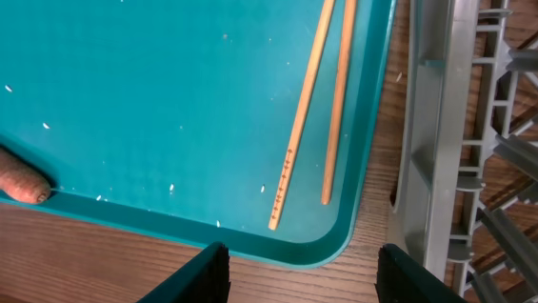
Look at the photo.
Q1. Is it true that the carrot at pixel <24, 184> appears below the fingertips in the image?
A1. no

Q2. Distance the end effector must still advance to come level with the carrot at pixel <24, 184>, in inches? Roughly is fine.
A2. 6 in

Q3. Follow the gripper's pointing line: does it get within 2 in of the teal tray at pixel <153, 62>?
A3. no

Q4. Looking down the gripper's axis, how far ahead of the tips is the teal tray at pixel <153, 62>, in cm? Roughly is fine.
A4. 18 cm

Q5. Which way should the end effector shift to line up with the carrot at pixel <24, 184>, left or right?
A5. left

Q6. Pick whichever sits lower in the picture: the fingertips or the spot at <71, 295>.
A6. the spot at <71, 295>

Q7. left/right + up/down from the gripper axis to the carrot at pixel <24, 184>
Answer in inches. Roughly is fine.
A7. left 10 in / down 3 in

